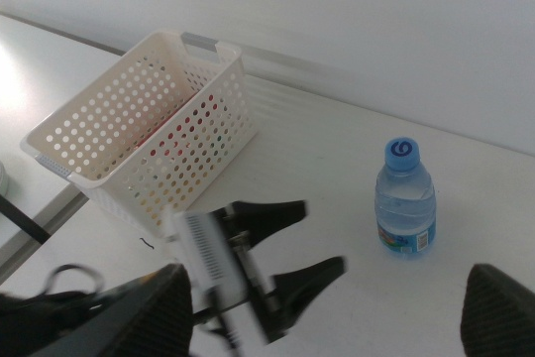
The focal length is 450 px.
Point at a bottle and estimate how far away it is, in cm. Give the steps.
Location: (405, 191)
Opposite edges: (375, 196), (434, 196)
Span in pixels = 434 - 375 = 59 px
True span: about 5.7 cm
Distance = focal length * true span / span in pixels = 450 * 5.7 / 59 = 43.5 cm
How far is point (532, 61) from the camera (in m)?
0.50
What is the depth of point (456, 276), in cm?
50.9
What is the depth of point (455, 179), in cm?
58.0
